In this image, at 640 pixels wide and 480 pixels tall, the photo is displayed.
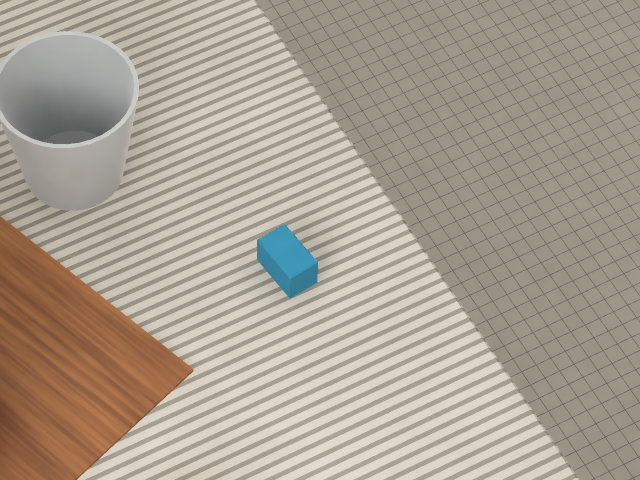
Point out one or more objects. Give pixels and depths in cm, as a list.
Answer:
- cup (69, 109): 159.6 cm

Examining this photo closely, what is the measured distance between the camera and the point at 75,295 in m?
1.541

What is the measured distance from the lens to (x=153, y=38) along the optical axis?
165.9 cm

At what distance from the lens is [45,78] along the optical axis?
1.570 meters

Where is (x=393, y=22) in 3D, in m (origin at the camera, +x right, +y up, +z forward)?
(0.084, 0.248, 2.796)

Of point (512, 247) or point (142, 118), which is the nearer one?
point (142, 118)

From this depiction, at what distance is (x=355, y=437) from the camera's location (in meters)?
1.491

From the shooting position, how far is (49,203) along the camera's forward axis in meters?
1.577

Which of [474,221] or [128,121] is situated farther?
[474,221]

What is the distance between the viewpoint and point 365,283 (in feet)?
5.095

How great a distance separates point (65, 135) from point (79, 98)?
32 millimetres

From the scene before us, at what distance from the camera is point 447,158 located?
8.830 ft

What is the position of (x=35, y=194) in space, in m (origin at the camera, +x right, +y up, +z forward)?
(-0.183, 0.029, 1.580)

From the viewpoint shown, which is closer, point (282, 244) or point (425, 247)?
point (282, 244)

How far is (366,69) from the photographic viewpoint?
9.048 ft

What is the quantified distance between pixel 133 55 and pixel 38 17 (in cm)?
7.3

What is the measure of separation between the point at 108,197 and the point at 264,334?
0.472 ft

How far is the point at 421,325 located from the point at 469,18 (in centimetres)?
130.6
